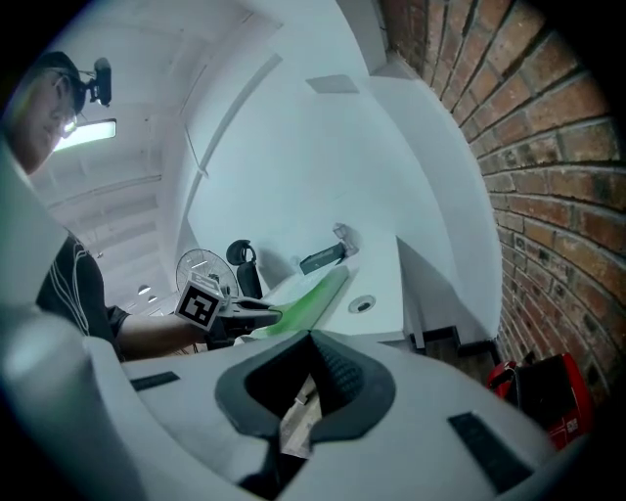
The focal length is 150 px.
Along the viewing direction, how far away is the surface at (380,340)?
approximately 211 millimeters
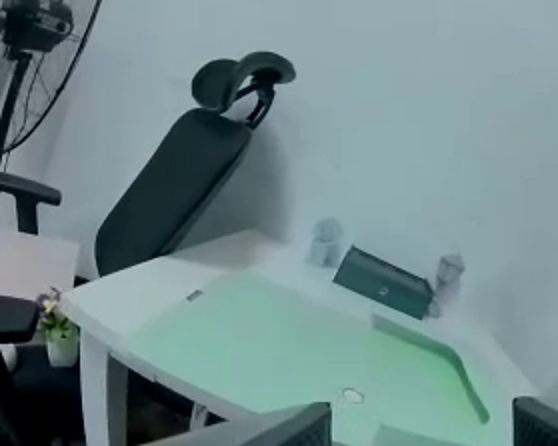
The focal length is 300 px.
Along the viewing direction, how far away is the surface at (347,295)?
approximately 666 millimeters
